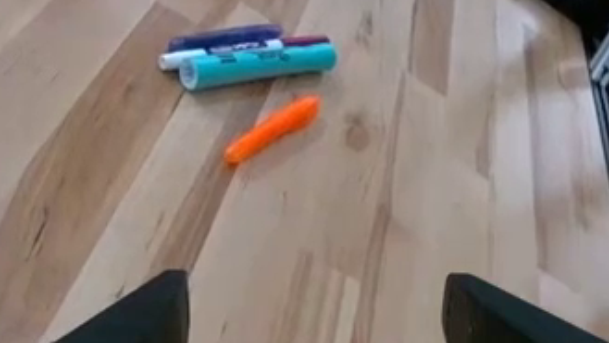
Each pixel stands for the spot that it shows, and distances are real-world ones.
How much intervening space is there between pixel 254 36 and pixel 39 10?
12.9 centimetres

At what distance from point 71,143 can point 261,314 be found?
0.403 ft

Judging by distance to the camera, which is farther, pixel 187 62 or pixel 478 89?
pixel 478 89

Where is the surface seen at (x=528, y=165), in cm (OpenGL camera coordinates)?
(18.1, 0.4, -49.9)

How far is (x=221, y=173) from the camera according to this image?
322mm

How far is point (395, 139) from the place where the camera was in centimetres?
42.4

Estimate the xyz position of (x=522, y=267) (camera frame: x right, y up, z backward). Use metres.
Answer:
(0.148, -0.066, -0.414)

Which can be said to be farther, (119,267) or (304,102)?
(304,102)

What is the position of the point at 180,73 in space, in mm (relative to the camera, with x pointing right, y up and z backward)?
(-71, 56, -343)

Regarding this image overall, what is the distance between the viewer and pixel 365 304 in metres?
0.322

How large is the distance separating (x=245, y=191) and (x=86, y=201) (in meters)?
0.087

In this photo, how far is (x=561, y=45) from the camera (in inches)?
27.30

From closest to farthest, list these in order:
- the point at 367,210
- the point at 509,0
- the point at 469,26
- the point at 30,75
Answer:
the point at 30,75 → the point at 367,210 → the point at 469,26 → the point at 509,0

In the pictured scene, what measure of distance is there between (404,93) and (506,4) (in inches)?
11.32

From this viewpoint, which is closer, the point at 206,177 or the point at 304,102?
the point at 206,177

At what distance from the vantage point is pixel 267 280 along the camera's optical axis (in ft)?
0.975

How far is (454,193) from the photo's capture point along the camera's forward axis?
423 mm

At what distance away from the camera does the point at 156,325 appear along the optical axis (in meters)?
0.080

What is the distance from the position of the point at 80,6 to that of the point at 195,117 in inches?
3.60

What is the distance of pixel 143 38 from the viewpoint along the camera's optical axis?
1.149 ft

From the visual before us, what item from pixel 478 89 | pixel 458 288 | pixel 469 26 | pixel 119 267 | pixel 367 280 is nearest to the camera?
pixel 458 288

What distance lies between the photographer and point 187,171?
1.021 ft
